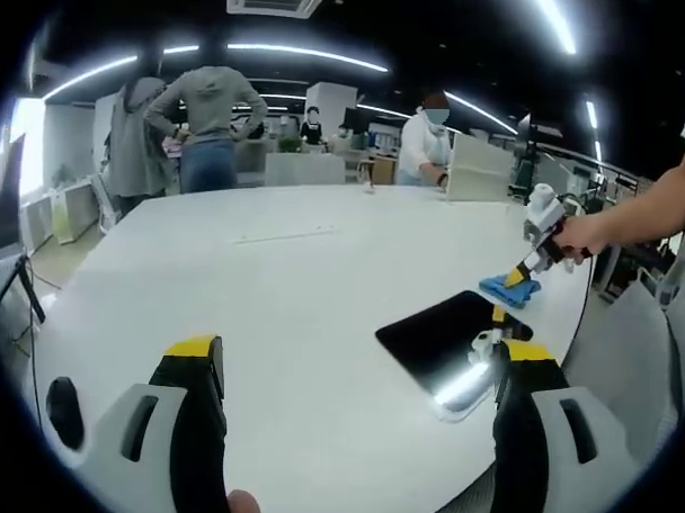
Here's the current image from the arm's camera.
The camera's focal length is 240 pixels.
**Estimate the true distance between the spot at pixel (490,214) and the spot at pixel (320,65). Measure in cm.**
Around 463.2cm.

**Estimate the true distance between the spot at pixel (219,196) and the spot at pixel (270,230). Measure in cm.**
Around 66.9cm.

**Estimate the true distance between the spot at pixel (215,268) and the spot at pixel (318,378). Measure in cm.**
Around 36.8cm.

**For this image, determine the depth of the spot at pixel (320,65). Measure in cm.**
Around 369.9cm.

